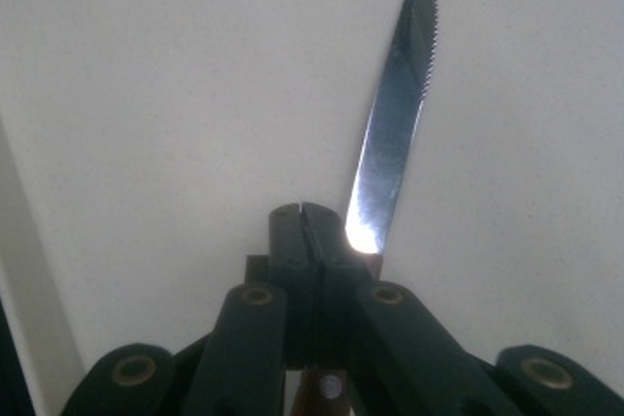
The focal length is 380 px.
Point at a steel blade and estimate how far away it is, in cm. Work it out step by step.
Location: (408, 66)
Edge pixels: (369, 118), (412, 130)
Size in pixels = sqrt((412 - 369)^2 + (130 - 118)^2) = 45 px
Actual size: about 1.5 cm
Distance from the camera = focal length * actual size / size in pixels = 380 * 1.5 / 45 = 12.7 cm
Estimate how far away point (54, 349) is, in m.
0.11
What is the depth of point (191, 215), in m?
0.12
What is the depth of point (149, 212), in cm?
12.2
